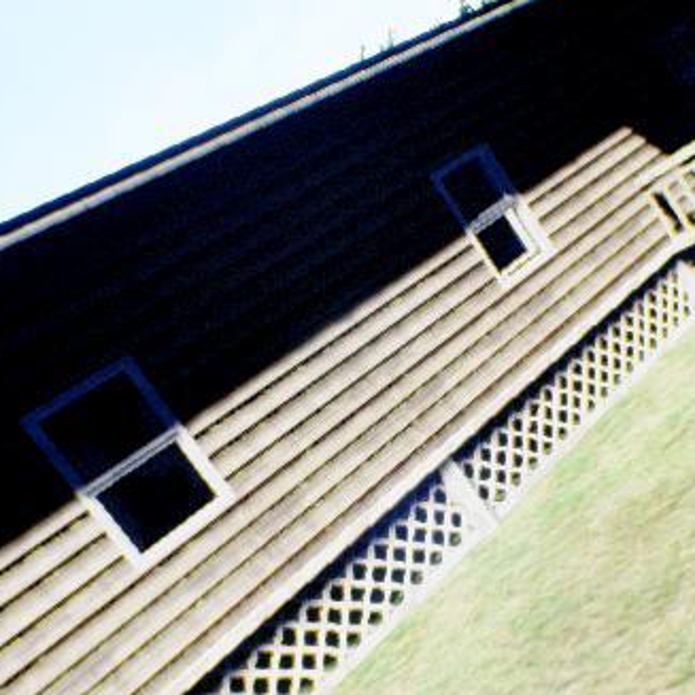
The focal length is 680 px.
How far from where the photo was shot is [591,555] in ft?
17.2

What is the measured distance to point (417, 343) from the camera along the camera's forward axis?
7.38 m

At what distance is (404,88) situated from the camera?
8.04 meters

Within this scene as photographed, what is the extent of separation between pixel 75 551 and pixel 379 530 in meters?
2.79

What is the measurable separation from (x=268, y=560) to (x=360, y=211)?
3781mm

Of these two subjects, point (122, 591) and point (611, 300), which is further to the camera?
point (611, 300)

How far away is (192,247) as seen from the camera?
6.69 metres

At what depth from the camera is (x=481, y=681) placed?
4612mm

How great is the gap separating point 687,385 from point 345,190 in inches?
170

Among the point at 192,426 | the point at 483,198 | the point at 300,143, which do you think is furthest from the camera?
the point at 483,198

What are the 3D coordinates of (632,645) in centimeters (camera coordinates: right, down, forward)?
(176, 184, 392)

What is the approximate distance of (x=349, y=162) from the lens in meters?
7.66

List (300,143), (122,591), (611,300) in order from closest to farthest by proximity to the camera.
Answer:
(122,591), (300,143), (611,300)

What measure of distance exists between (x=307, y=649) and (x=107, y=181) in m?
4.30

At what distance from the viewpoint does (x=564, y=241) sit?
8.63 meters

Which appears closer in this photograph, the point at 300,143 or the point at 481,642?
the point at 481,642

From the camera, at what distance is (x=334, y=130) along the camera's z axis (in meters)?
7.70

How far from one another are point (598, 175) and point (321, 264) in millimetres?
4379

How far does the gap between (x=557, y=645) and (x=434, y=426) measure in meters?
3.05

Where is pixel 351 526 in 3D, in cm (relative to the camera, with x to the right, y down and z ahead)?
(5, 174, 644)

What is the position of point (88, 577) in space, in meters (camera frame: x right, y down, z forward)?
(-2.11, 1.89, 5.53)

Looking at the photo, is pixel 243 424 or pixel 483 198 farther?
pixel 483 198

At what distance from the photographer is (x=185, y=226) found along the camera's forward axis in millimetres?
6724
